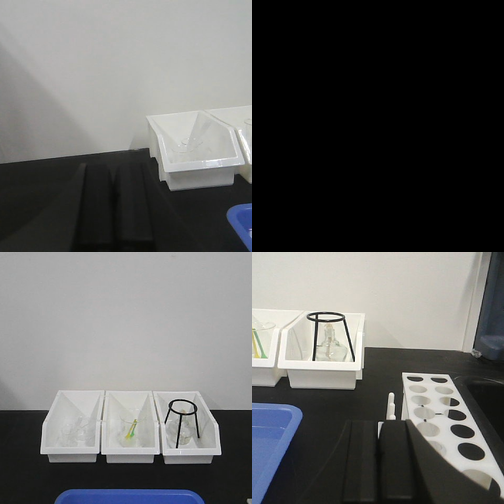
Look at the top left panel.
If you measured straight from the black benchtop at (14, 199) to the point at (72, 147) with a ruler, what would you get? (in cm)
Around 25.2 cm

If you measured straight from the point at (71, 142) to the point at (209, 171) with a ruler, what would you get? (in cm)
Around 41.7 cm

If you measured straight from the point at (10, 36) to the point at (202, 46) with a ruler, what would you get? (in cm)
Around 53.0 cm

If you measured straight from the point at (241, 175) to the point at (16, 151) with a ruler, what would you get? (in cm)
Around 61.0 cm

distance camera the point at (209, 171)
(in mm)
Around 528 mm

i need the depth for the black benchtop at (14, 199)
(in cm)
Around 56.9 cm

